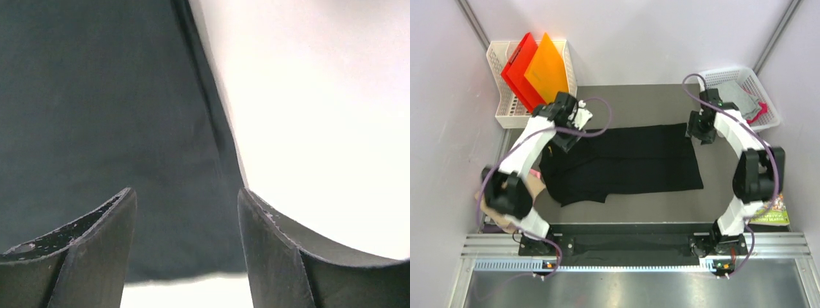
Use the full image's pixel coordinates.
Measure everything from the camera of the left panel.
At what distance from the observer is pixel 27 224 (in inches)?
11.23

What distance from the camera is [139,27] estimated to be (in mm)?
190

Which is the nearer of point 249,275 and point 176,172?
point 249,275

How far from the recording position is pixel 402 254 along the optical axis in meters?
0.272

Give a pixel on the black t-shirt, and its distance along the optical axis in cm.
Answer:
(84, 101), 21.8 cm

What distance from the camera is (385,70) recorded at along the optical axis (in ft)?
0.639

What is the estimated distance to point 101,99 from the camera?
0.710 feet

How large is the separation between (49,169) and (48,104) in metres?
0.062

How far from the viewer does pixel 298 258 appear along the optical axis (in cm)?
7.0

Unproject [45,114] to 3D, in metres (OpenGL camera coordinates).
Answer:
(-0.129, 0.032, -0.225)

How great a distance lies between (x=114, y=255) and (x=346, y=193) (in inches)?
8.10

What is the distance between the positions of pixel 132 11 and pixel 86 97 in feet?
0.241

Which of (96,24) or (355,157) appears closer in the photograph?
(96,24)

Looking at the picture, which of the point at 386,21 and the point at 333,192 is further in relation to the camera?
the point at 333,192

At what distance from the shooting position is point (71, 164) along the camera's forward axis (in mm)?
246

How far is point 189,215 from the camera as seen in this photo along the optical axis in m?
0.266

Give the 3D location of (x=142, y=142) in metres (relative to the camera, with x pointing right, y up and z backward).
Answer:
(-0.051, 0.009, -0.232)

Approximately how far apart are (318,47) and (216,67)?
6.8 centimetres
